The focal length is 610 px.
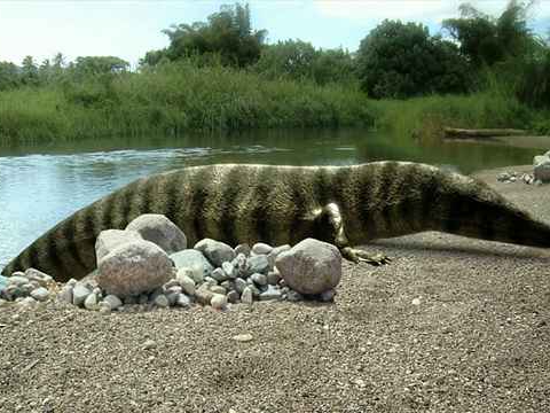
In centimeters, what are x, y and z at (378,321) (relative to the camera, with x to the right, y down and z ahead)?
(52, 58, 309)

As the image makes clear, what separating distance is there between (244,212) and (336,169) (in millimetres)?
865

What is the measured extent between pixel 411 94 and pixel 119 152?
14.6 meters

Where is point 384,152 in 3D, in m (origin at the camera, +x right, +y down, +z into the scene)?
(1.89, -0.94, 10.67)

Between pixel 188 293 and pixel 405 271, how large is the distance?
4.91 ft

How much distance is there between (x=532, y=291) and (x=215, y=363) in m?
2.02

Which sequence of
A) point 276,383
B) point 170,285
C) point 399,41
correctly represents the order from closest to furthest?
point 276,383, point 170,285, point 399,41

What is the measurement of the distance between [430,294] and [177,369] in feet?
5.46

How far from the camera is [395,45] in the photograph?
74.3 feet

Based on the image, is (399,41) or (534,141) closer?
(534,141)

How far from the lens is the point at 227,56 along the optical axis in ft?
81.5

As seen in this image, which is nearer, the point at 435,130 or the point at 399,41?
the point at 435,130

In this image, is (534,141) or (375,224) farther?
(534,141)

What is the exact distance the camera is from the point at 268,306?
10.8ft

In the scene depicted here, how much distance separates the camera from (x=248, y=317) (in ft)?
10.2

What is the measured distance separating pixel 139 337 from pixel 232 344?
43cm

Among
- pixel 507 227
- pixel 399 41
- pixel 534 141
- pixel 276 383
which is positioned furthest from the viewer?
pixel 399 41

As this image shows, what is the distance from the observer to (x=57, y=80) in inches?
857

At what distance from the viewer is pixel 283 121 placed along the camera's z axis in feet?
49.5

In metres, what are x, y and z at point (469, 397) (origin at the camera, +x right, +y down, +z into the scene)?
(0.73, 0.72, 2.34)

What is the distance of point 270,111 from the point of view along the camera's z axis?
14823mm

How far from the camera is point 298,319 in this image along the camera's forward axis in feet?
10.1

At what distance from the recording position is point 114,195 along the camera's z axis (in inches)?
213
